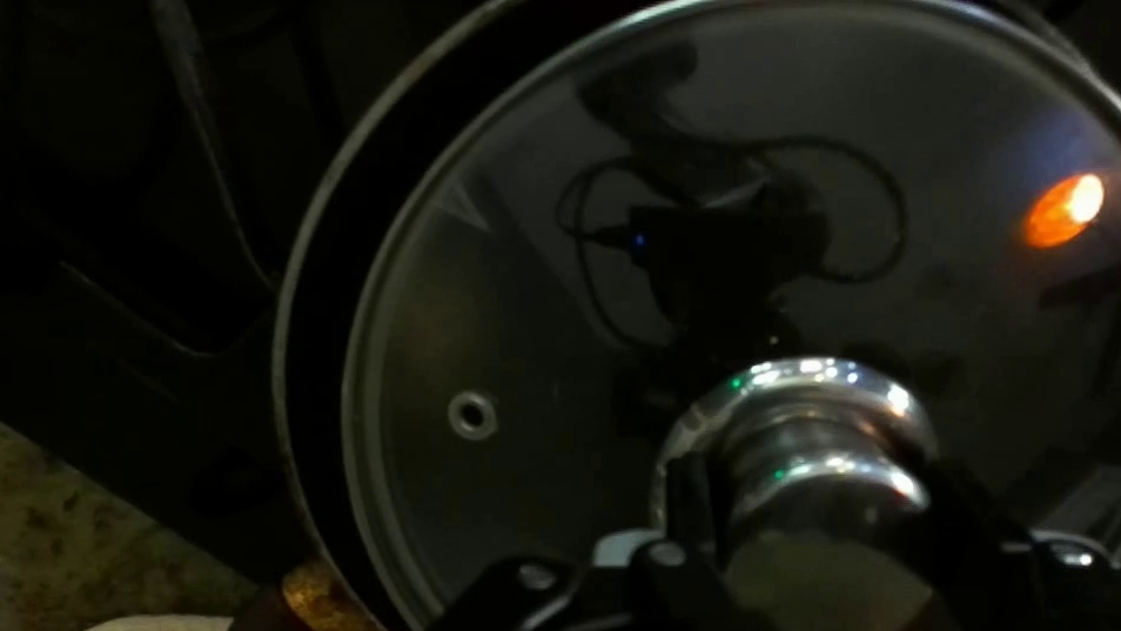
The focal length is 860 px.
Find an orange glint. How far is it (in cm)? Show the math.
Location: (1064, 212)
Endpoints: (1045, 190), (1081, 234)
Apparent span = √((1081 − 1045)² + (234 − 190)²) = 57 px
True span ≈ 1.2 cm
Distance = focal length × true span ÷ apparent span = 860 × 1.2 ÷ 57 = 18.1 cm
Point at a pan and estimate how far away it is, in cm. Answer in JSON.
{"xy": [313, 351], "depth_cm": 17.9}
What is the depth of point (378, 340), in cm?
18.0
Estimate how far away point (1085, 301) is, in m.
0.186
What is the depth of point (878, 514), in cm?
15.5
